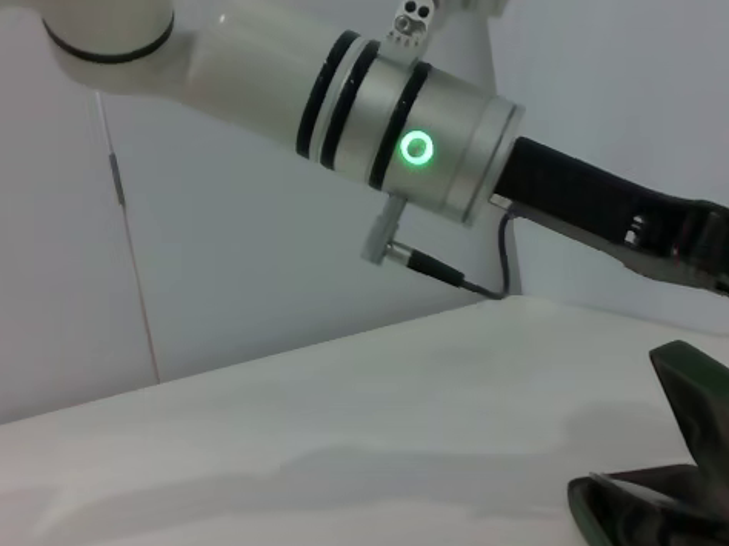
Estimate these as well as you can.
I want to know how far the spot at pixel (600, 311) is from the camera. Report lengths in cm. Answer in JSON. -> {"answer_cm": 86.4}
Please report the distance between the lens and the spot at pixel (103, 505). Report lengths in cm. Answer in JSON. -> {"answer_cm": 57.7}
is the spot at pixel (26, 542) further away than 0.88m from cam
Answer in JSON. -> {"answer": false}
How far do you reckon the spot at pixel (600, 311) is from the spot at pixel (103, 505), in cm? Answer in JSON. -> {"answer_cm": 48.7}
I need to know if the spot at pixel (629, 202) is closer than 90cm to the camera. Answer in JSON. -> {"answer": true}
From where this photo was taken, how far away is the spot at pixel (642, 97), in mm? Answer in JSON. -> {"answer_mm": 738}
